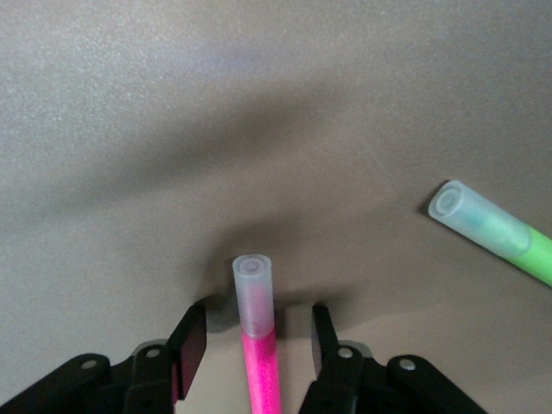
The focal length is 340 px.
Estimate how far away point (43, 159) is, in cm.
12.2
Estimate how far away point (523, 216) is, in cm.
12.8
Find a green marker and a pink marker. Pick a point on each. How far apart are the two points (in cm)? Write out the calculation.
Green marker: pixel (457, 206), depth ~ 11.8 cm
Pink marker: pixel (252, 267), depth ~ 13.4 cm
Gap in the image plane ~ 7.8 cm
Depth gap = 13.4 - 11.8 = 1.6 cm
Total distance = sqrt(gap in the image plane**2 + depth gap**2) = sqrt(7.8**2 + 1.6**2) = 8.0 cm
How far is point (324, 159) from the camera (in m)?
0.119
